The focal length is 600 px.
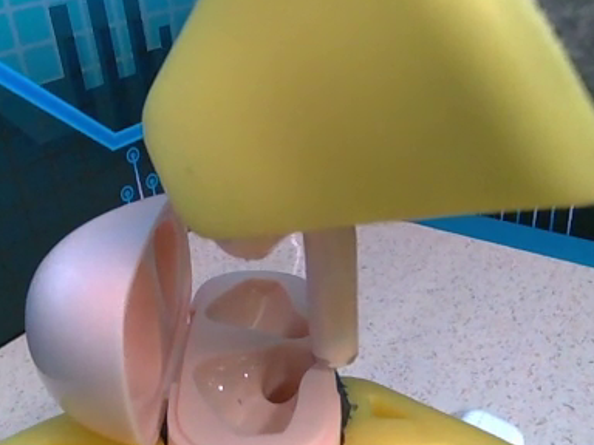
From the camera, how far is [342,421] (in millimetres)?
73

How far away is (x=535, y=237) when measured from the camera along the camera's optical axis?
0.695 m

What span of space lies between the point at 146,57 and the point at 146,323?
0.614 meters

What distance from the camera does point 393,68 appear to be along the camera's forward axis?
1.57 inches

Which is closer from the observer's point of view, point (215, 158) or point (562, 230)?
point (215, 158)

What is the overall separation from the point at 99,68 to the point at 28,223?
0.170 meters

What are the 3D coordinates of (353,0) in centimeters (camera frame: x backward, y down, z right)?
(-4.0, -1.5, 0.4)

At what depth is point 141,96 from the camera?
2.100ft

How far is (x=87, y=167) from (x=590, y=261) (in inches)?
20.75

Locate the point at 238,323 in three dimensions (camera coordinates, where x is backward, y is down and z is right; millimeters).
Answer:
(-89, 15, -9)

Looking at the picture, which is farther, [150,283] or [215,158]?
[150,283]

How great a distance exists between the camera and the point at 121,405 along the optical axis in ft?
0.200

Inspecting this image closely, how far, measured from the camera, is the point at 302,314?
3.54 inches

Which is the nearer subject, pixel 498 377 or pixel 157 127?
pixel 157 127

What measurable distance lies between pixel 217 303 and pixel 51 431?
29mm

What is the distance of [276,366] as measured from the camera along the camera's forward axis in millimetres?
77

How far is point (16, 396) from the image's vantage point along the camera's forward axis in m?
0.506

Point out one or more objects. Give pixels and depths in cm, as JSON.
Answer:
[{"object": "lid", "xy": [101, 320], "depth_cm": 6.0}, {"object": "pink charging case", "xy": [251, 444], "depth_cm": 6.3}, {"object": "pink earbud", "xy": [330, 297], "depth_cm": 7.2}]
